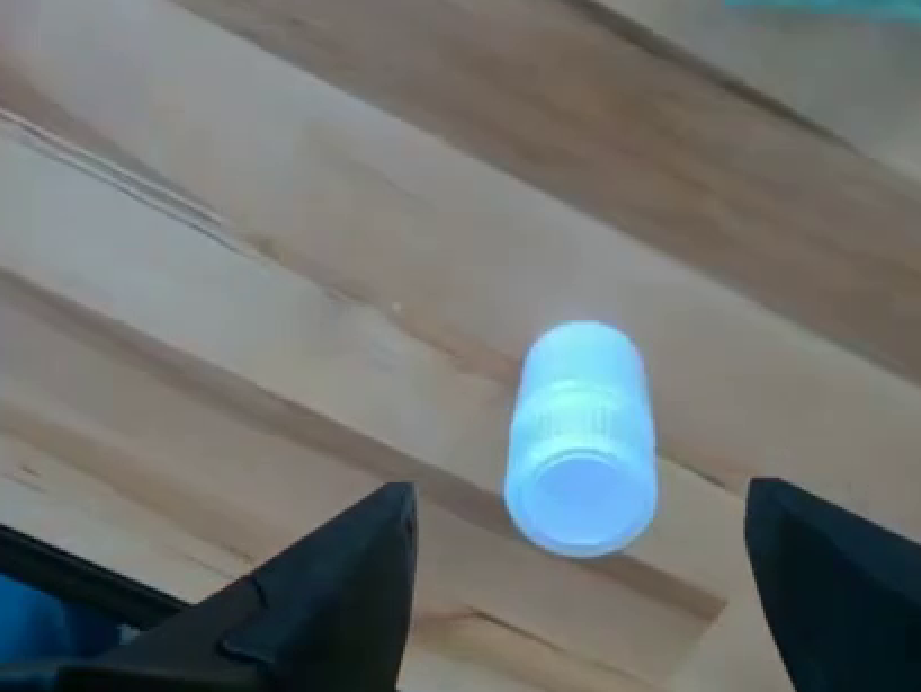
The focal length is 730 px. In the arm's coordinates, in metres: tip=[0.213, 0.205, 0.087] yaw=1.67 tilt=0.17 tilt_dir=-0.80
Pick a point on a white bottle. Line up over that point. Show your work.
White bottle: pixel (582, 481)
Spot straight below the gripper: (612, 291)
Offset right in the picture ≈ -0.002 m
Offset up in the picture ≈ -0.014 m
Picture right, in the arm's axes = (cos(yaw), sin(yaw)) = (cos(1.67), sin(1.67)) = (-0.099, 0.995)
Picture up, in the arm's axes = (-sin(yaw), cos(yaw)) = (-0.995, -0.099)
Move = offset right × picture right + offset up × picture up = -0.002 × (-0.099, 0.995) + (-0.014) × (-0.995, -0.099) = (0.014, -0.001) m
Goal = tip + move = (0.213, 0.205) + (0.014, -0.001) = (0.227, 0.204) m
Distance to move = √(0.014² + (-0.001)²) = 0.014 m
Lined up to begin with (within 0.02 m)? 0.014 < 0.02, so yes
